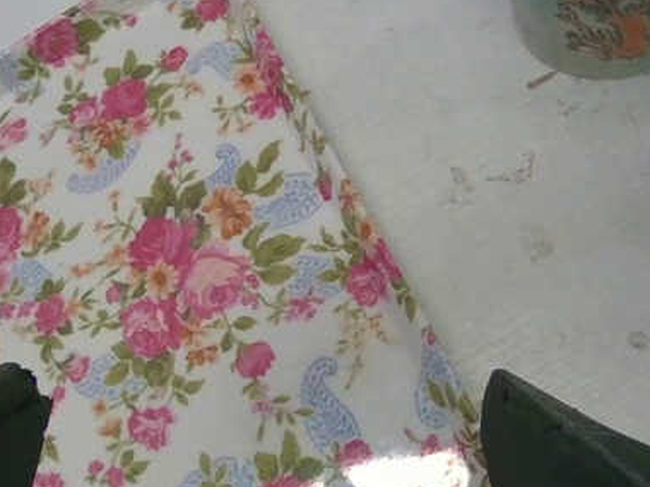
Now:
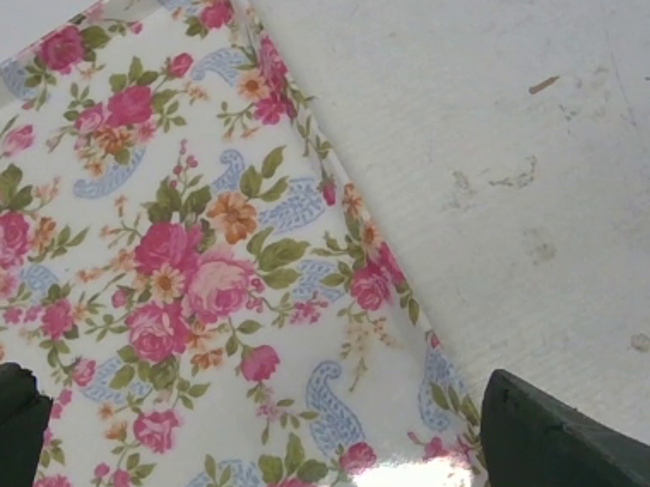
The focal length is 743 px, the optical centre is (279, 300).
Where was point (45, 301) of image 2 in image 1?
[38, 296]
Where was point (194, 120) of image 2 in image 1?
[189, 114]
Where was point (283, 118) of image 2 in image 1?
[279, 113]
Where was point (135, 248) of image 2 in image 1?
[130, 243]
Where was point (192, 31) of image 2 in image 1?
[187, 24]
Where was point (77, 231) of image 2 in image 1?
[71, 226]
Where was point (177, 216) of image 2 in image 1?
[171, 211]
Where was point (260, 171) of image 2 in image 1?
[256, 166]
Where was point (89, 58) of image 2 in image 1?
[83, 51]
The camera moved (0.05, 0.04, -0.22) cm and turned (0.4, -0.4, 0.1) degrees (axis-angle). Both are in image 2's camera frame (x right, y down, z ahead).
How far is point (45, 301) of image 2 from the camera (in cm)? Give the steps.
Same point in image 1: (38, 296)
Lens distortion: small
Without the rotation = (38, 296) rotated by (-0.4, 0.4, -0.1) degrees = (44, 302)
Parallax in x = 44 − 45 = -1 px, too small to triangulate
Depth ≈ 33.4 cm
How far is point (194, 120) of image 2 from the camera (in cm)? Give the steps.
Same point in image 1: (189, 114)
Lens distortion: small
Without the rotation = (189, 114) rotated by (-0.4, 0.4, -0.1) degrees = (194, 120)
Parallax in x = 194 − 194 = 0 px, too small to triangulate
Depth ≈ 33.9 cm
